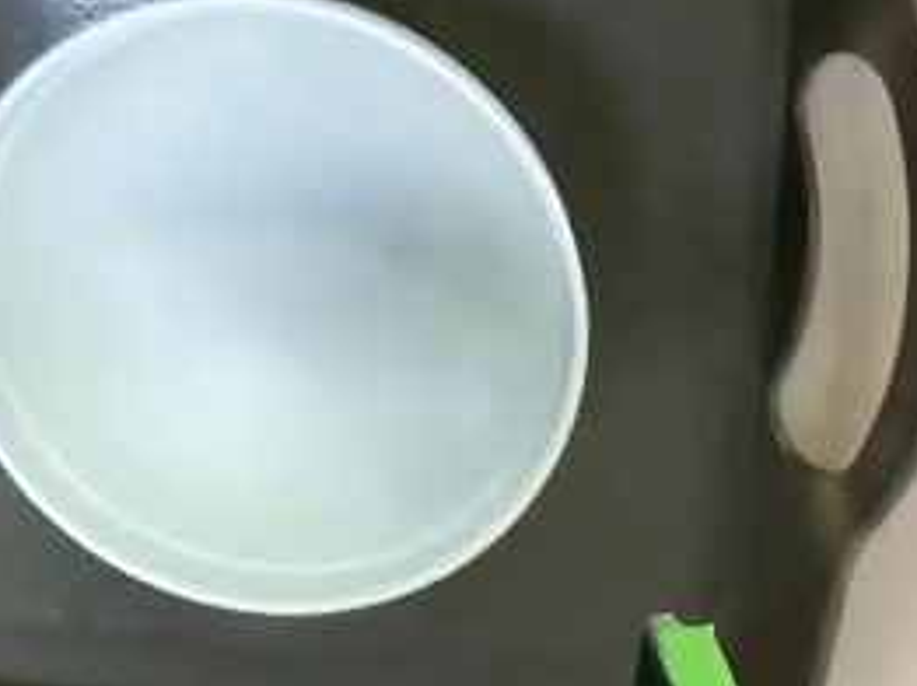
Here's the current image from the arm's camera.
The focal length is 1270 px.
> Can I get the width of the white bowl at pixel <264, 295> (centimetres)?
11.3 cm
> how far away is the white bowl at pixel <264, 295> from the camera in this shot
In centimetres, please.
26.4 cm
